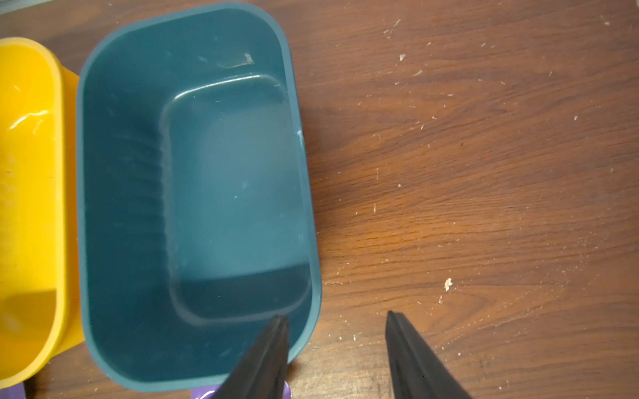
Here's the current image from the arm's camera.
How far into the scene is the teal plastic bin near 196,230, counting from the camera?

That's 21.5 cm.

